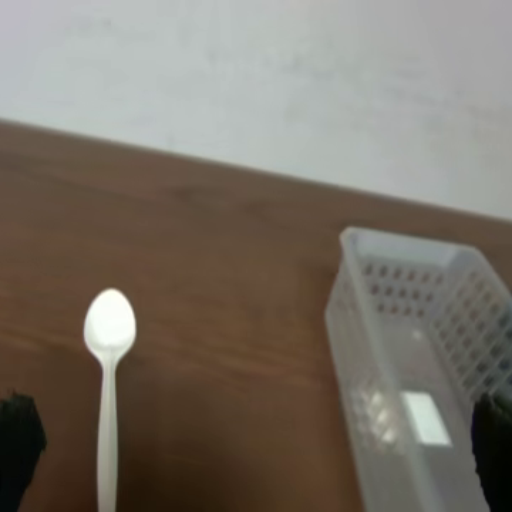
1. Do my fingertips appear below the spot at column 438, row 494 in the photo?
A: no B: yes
A
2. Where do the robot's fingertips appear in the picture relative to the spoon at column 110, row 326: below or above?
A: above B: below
B
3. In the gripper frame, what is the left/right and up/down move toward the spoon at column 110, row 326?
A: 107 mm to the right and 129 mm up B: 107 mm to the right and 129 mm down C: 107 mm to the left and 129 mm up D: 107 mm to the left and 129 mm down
D
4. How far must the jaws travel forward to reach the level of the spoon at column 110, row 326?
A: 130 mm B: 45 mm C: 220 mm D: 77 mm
C
